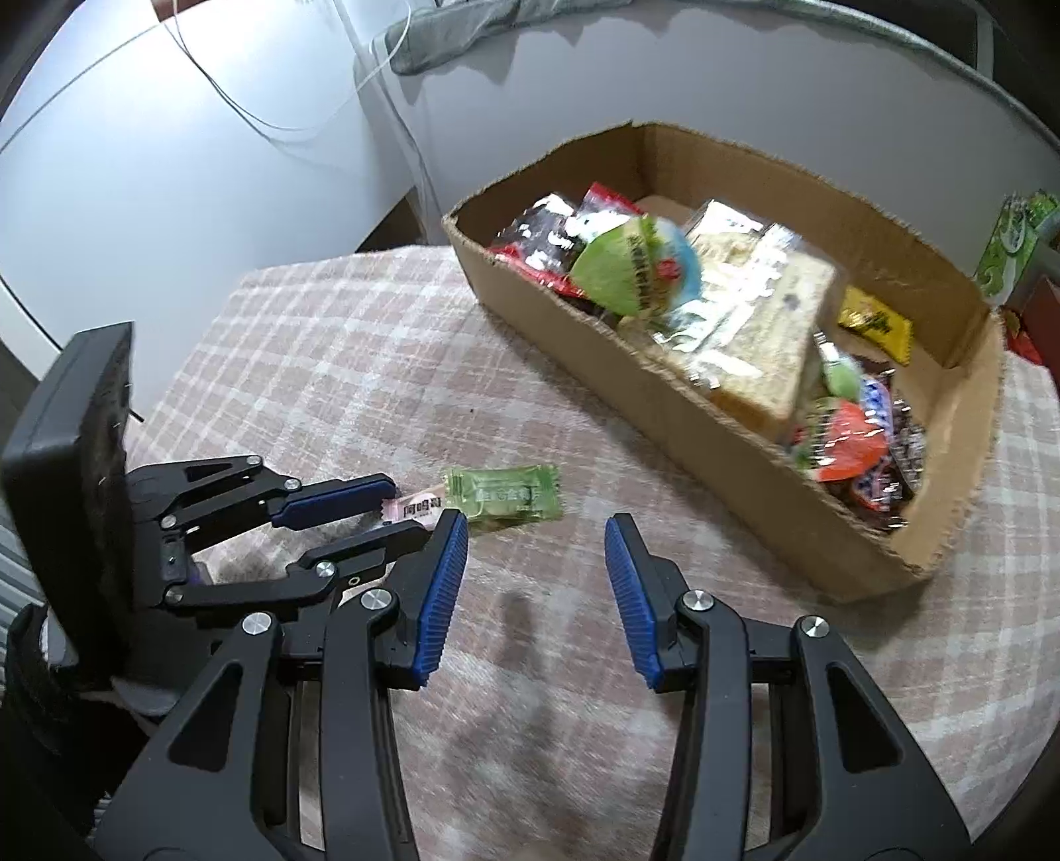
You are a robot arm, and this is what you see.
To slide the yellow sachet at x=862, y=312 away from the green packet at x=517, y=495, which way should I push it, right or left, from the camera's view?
right
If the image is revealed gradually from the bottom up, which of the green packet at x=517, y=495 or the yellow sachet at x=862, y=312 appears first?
the green packet
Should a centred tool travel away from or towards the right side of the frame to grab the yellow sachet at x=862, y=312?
towards
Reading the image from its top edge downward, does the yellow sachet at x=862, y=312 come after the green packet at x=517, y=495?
no
